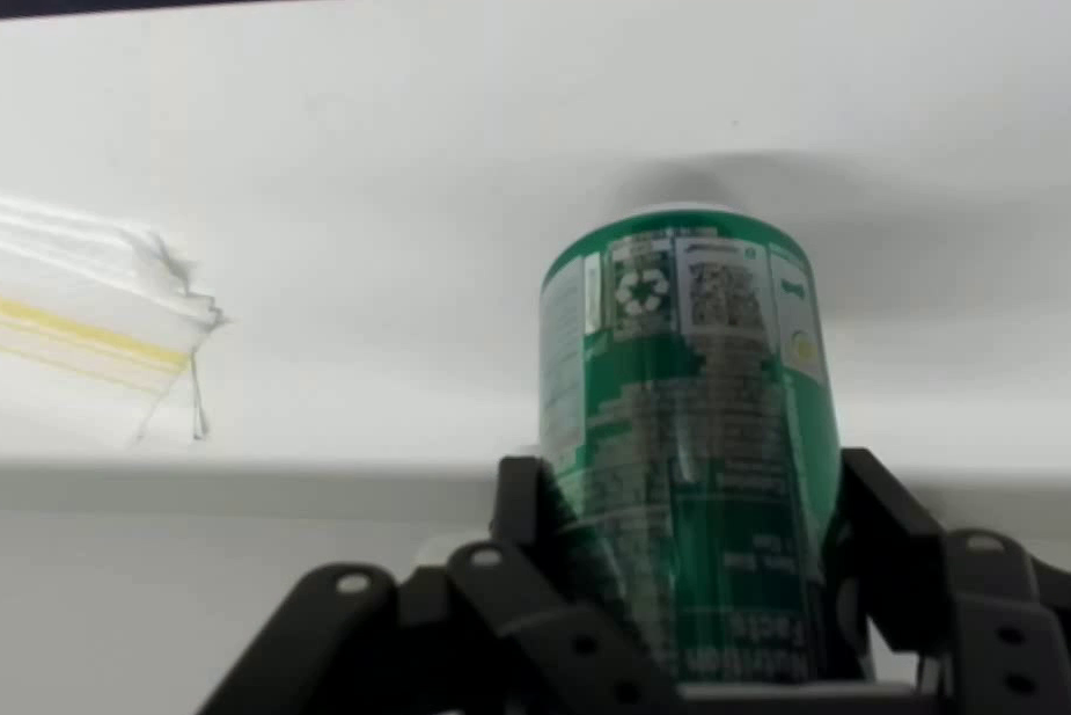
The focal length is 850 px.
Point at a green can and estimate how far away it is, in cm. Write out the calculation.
Location: (688, 413)
Edges: (547, 461), (836, 434)
Size in pixels = sqrt((836 - 547)**2 + (461 - 434)**2) = 290 px
Physical size ~ 5.1 cm
Depth = focal length * physical size / size in pixels = 850 * 5.1 / 290 = 14.9 cm
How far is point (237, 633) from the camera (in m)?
0.45
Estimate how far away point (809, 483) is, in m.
0.14
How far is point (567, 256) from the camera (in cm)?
16.7
